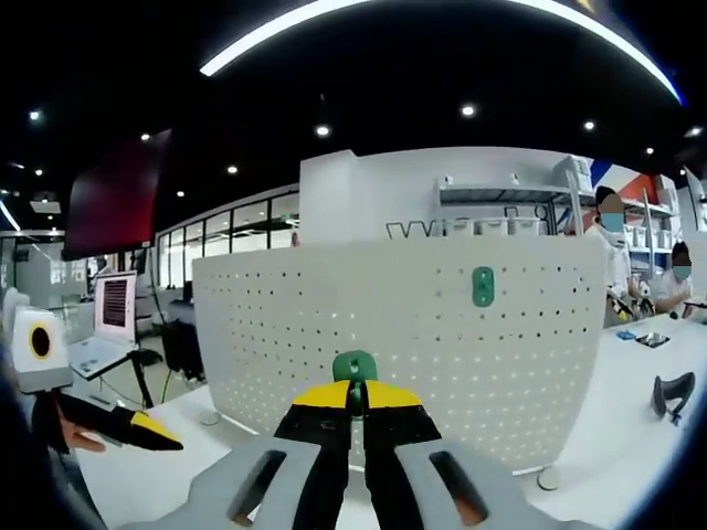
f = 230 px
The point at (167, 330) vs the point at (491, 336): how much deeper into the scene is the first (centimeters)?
159.2 cm
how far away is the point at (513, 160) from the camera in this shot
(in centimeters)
215.7 cm
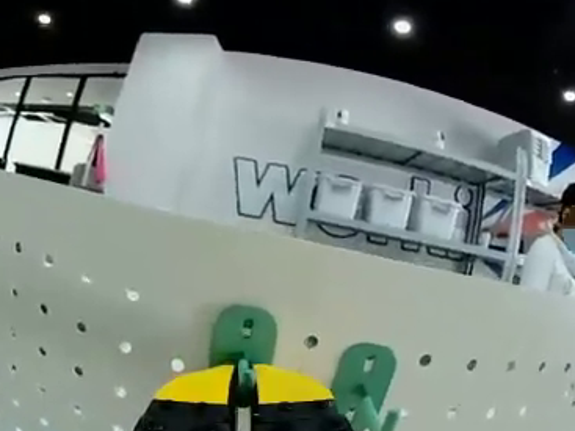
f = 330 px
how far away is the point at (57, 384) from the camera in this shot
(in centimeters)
12.8 cm
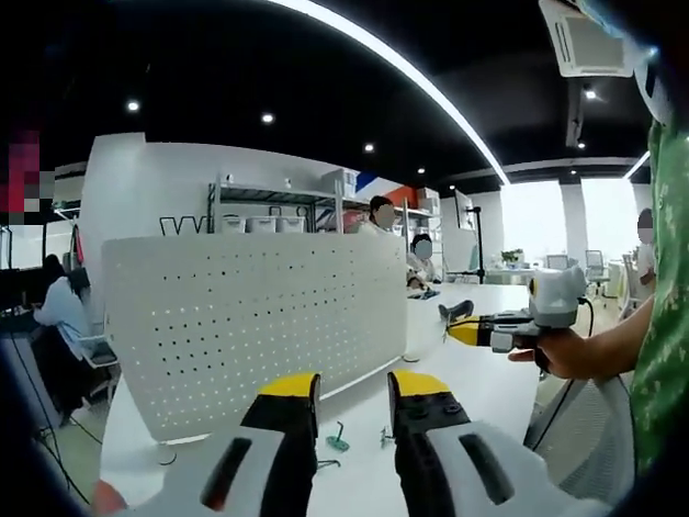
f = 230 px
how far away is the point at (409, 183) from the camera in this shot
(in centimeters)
499.9 cm
